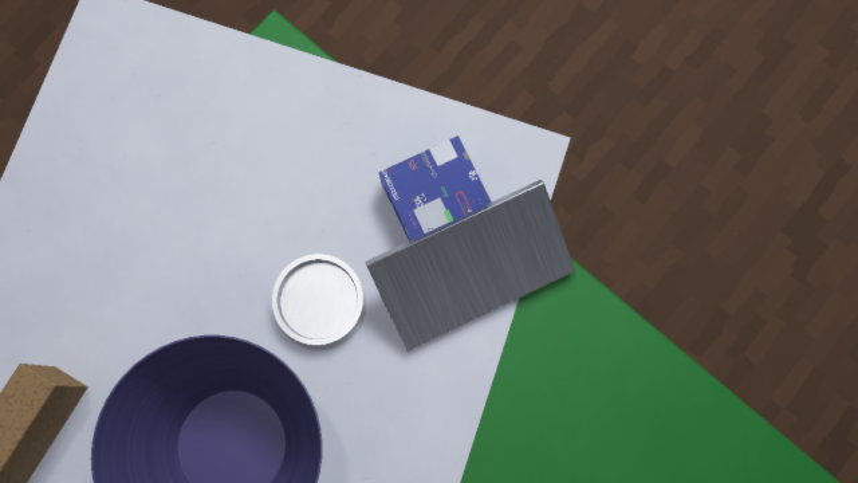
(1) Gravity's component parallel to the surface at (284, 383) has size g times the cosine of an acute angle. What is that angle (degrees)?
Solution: 25
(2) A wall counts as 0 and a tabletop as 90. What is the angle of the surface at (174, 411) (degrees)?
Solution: 27
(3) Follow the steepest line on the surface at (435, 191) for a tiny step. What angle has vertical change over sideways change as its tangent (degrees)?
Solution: 0
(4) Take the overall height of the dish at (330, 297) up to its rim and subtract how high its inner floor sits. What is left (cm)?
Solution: 1
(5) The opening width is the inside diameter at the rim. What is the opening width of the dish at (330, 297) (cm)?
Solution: 6
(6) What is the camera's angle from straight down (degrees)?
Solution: 10
